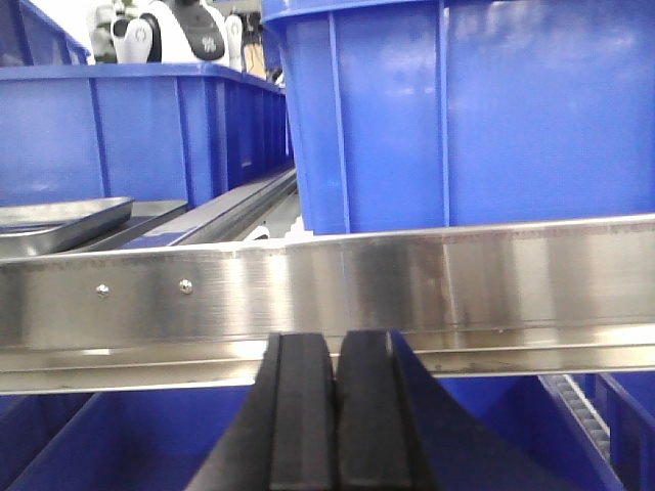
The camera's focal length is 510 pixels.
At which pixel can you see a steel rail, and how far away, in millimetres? x=409, y=281, 302 millimetres
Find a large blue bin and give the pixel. x=461, y=114
